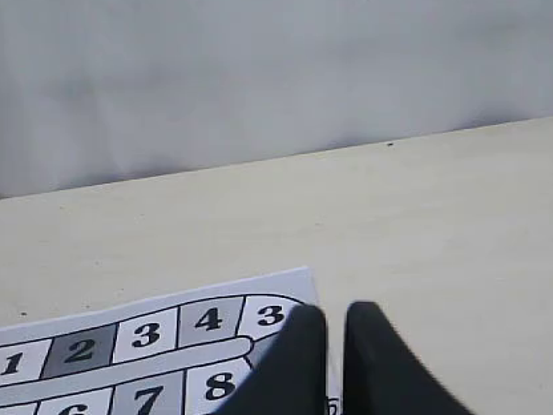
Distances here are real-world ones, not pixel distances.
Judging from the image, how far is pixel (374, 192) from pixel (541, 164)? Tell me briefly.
About 16.8 cm, straight-line.
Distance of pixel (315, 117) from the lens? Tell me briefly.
About 71.5 cm from the camera.
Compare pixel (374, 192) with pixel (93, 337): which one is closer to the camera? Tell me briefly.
It looks like pixel (93, 337) is nearer.
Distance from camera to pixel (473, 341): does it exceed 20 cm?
Yes
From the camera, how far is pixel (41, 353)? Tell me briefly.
Close to 48.2 cm.
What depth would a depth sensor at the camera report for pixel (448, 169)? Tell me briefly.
That's 64.8 cm.
